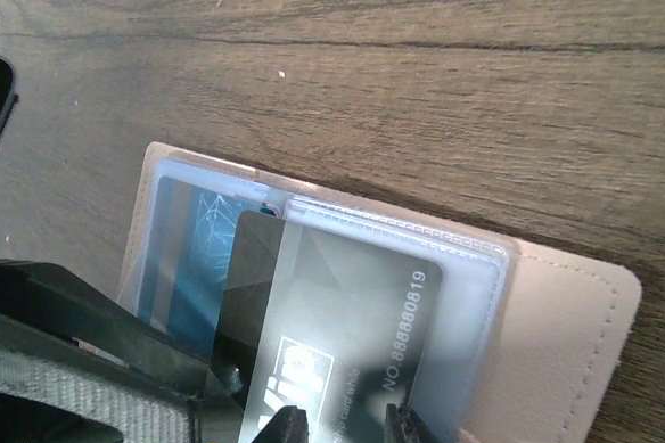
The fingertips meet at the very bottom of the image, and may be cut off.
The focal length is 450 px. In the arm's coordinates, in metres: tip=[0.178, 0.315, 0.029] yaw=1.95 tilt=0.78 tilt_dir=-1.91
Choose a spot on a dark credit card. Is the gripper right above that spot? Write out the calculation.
Dark credit card: pixel (327, 312)
Spot straight below the gripper: (361, 427)
Error right in the picture ~ -0.008 m
Error up in the picture ~ 0.026 m
Picture right, in the arm's axes = (cos(yaw), sin(yaw)) = (cos(1.95), sin(1.95)) = (-0.370, 0.929)
Picture up, in the arm's axes = (-sin(yaw), cos(yaw)) = (-0.929, -0.370)
Move = error right * picture right + error up * picture up = -0.008 * (-0.370, 0.929) + 0.026 * (-0.929, -0.370) = (-0.021, -0.017) m
New position = tip + move = (0.178, 0.315) + (-0.021, -0.017) = (0.157, 0.298) m
Length of the move = sqrt((-0.021)**2 + (-0.017)**2) = 0.027 m
Lined up (within 0.02 m)? 0.027 >= 0.02, so no
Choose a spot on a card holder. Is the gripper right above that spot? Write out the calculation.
Card holder: pixel (565, 308)
Spot straight below the gripper: (361, 427)
Error right in the picture ~ 0.040 m
Error up in the picture ~ 0.027 m
Picture right, in the arm's axes = (cos(yaw), sin(yaw)) = (cos(1.95), sin(1.95)) = (-0.370, 0.929)
Picture up, in the arm's axes = (-sin(yaw), cos(yaw)) = (-0.929, -0.370)
Move = error right * picture right + error up * picture up = 0.040 * (-0.370, 0.929) + 0.027 * (-0.929, -0.370) = (-0.040, 0.027) m
New position = tip + move = (0.178, 0.315) + (-0.040, 0.027) = (0.138, 0.342) m
Length of the move = sqrt((-0.040)**2 + 0.027**2) = 0.048 m
Lined up (within 0.02 m)? 0.048 >= 0.02, so no
